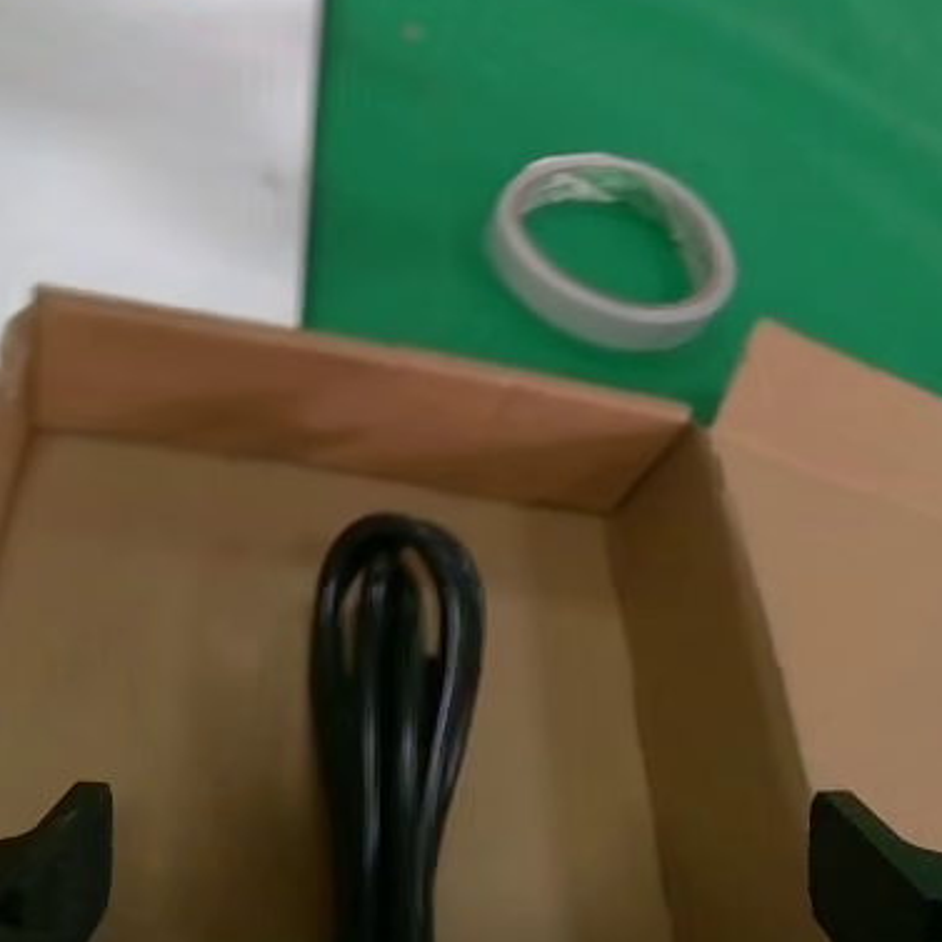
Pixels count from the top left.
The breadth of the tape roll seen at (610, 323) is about nine centimetres.
